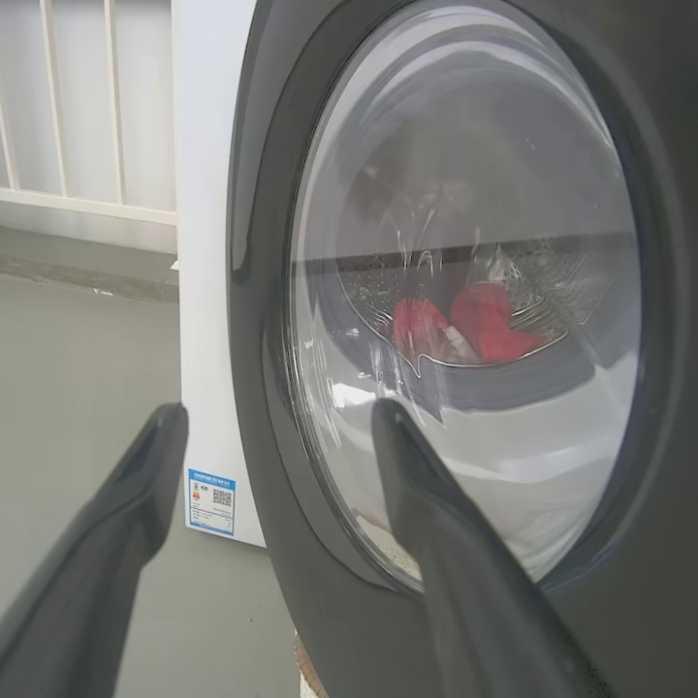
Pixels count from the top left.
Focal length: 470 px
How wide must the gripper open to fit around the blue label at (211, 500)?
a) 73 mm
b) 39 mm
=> a
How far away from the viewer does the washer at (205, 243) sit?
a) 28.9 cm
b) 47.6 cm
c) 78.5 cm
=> b
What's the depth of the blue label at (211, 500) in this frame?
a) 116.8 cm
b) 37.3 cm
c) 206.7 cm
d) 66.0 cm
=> d
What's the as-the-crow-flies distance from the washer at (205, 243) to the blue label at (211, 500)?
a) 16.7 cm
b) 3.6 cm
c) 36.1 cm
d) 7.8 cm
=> c
